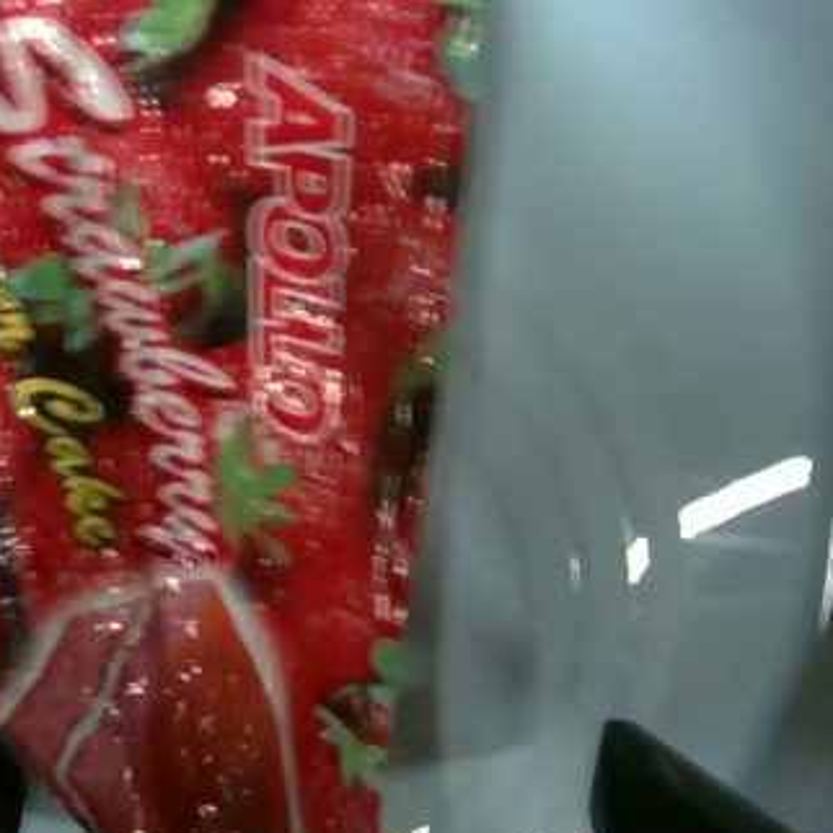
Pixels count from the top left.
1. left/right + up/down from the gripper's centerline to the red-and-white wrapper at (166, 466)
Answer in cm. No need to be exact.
1 cm left, 4 cm up
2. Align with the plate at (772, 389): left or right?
right
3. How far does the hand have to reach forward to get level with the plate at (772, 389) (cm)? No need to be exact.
2 cm
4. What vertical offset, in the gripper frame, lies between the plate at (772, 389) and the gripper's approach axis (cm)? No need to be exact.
4 cm up
